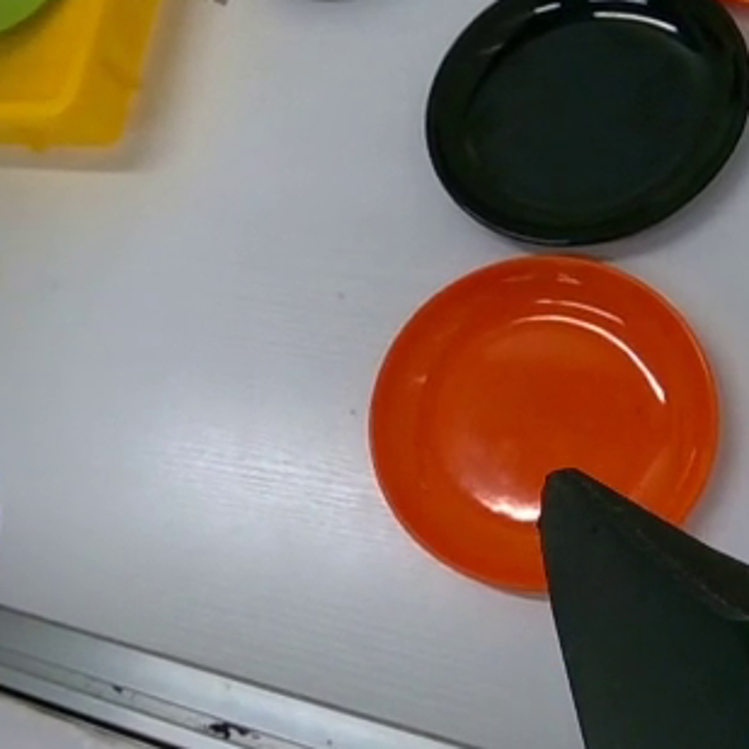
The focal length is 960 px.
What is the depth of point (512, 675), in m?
0.407
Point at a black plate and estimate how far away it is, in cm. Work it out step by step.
Position in the image: (595, 98)
Opposite edges: (441, 179), (738, 30)
Apparent size = sqrt((738 - 441)**2 + (179 - 30)**2) = 332 px
Actual size ~ 15.0 cm
Depth = focal length * actual size / apparent size = 960 * 15.0 / 332 = 43.4 cm
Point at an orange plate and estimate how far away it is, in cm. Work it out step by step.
Position in the image: (546, 364)
Opposite edges: (387, 494), (693, 336)
Apparent size = sqrt((693 - 387)**2 + (494 - 336)**2) = 344 px
Actual size ~ 15.0 cm
Depth = focal length * actual size / apparent size = 960 * 15.0 / 344 = 41.9 cm
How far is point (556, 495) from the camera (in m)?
0.141
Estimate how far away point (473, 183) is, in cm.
47.0
